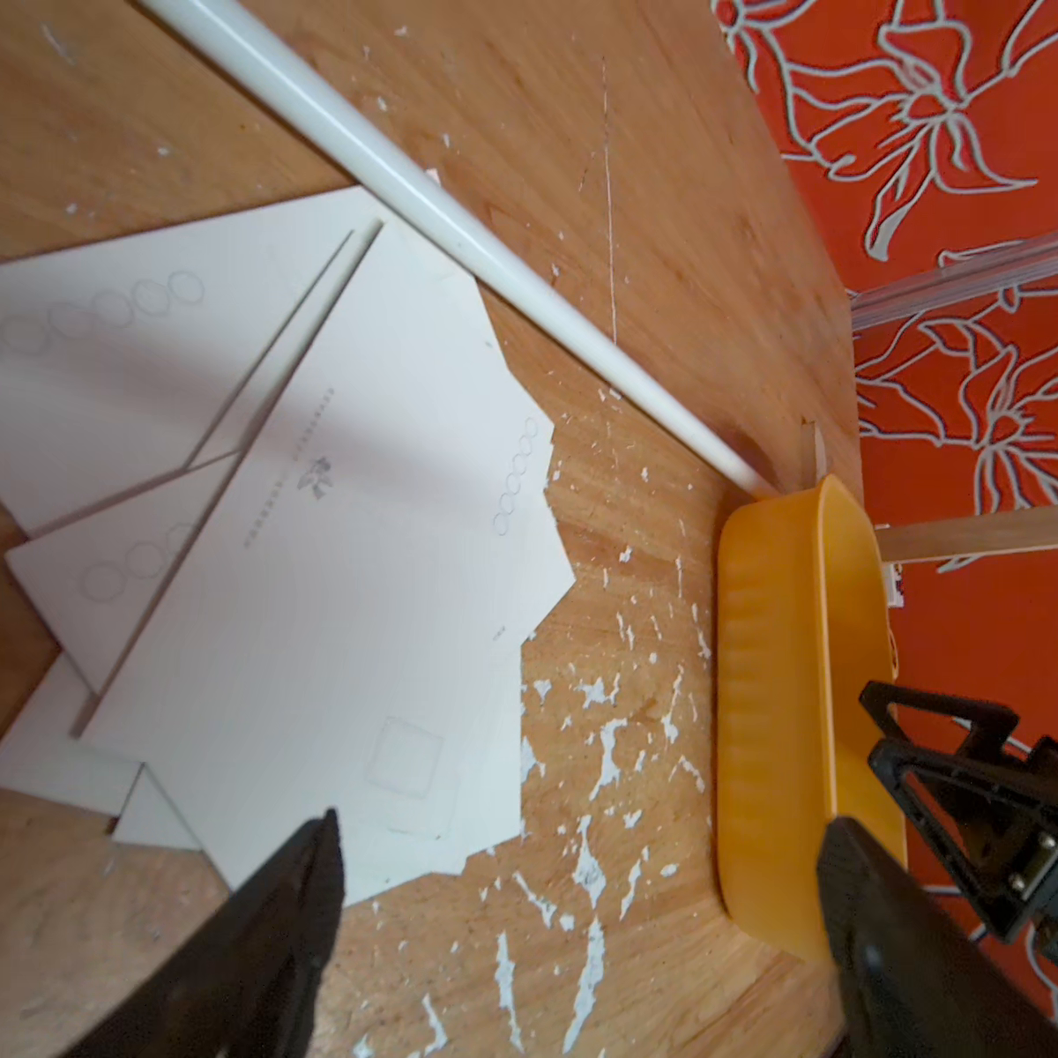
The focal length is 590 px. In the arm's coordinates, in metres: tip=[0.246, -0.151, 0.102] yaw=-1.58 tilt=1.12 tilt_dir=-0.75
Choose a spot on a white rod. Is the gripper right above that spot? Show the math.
White rod: pixel (254, 56)
Where the gripper would land: (301, 792)
Error right in the picture ~ -0.042 m
Error up in the picture ~ 0.157 m
Picture right, in the arm's axes = (cos(yaw), sin(yaw)) = (cos(-1.58), sin(-1.58)) = (-0.009, -1.000)
Picture up, in the arm's axes = (-sin(yaw), cos(yaw)) = (1.000, -0.009)
Move = error right * picture right + error up * picture up = -0.042 * (-0.009, -1.000) + 0.157 * (1.000, -0.009) = (0.157, 0.041) m
New position = tip + move = (0.246, -0.151) + (0.157, 0.041) = (0.403, -0.110) m
Distance to move = sqrt(0.157**2 + 0.041**2) = 0.162 m
Lined up (within 0.02 m)? 0.162 >= 0.02, so no
